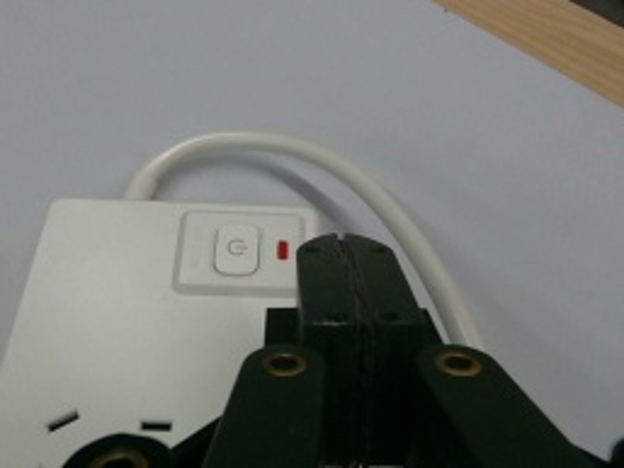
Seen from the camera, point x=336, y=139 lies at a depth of 22.2 cm.
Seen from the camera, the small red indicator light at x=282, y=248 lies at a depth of 15.9 cm.
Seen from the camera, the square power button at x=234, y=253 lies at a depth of 15.7 cm.
